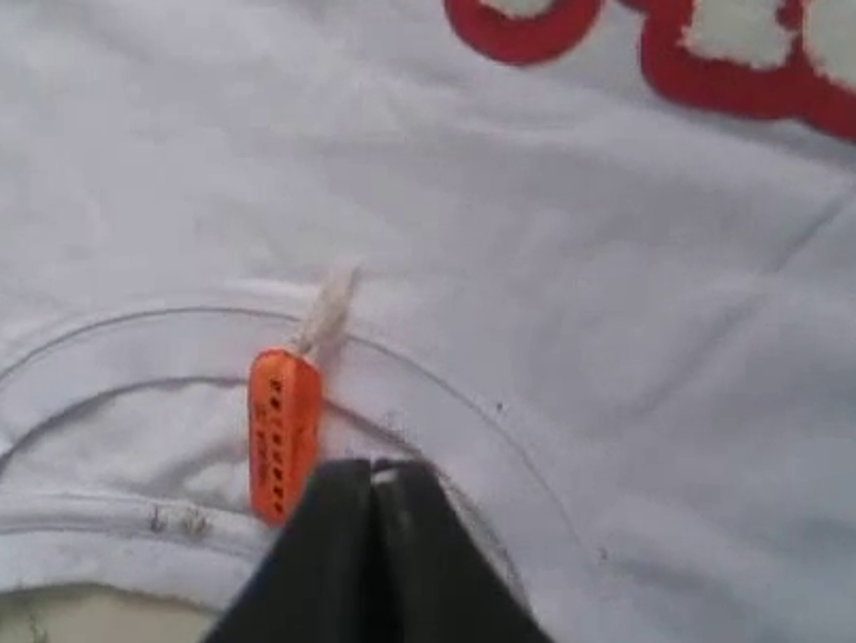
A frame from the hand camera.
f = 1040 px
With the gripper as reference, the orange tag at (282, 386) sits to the left.
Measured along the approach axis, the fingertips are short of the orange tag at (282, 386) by 12.2 centimeters.
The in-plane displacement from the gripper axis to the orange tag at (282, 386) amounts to 2.2 centimeters to the left and 4.4 centimeters down.
